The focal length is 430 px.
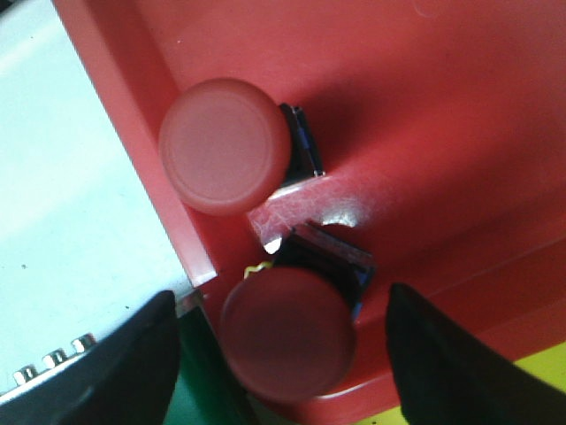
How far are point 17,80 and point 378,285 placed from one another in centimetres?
20.6

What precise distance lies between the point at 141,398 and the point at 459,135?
0.498ft

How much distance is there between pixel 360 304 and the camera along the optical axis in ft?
0.56

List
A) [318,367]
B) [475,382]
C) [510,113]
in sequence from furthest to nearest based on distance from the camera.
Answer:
[510,113]
[318,367]
[475,382]

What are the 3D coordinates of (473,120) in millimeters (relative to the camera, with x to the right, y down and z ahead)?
(78, -33, 178)

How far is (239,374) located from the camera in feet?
0.38

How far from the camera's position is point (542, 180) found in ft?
0.56

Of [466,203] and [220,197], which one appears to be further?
[466,203]

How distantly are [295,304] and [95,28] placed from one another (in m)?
0.14

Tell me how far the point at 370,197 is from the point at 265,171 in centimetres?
8.2

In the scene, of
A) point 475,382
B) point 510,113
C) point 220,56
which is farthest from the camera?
point 220,56

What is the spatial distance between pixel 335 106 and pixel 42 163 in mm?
151

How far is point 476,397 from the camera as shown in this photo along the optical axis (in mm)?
68

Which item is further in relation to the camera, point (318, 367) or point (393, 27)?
point (393, 27)

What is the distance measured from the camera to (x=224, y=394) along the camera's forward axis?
0.14 m

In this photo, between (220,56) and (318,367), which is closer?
(318,367)

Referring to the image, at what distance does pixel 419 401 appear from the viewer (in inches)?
3.70

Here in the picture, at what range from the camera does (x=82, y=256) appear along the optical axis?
8.70 inches

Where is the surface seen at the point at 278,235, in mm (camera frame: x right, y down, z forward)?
(-1, 15, 197)

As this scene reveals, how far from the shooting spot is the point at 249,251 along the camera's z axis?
0.19 meters

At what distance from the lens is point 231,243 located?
7.25 inches

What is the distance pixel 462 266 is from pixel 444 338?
102 mm

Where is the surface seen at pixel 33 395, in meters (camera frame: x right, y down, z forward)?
(-0.039, 0.030, 0.069)
